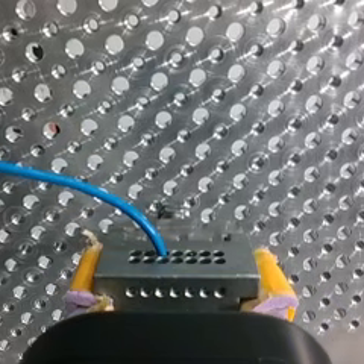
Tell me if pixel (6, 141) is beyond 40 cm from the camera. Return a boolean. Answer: false
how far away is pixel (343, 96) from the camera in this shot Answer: 24.4 cm
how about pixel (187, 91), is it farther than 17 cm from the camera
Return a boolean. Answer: true
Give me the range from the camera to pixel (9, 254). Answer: 27.1 cm
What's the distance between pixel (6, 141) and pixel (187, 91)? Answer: 10.1 cm
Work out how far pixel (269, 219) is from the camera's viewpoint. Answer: 26.9 cm
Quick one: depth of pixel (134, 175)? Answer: 25.6 cm
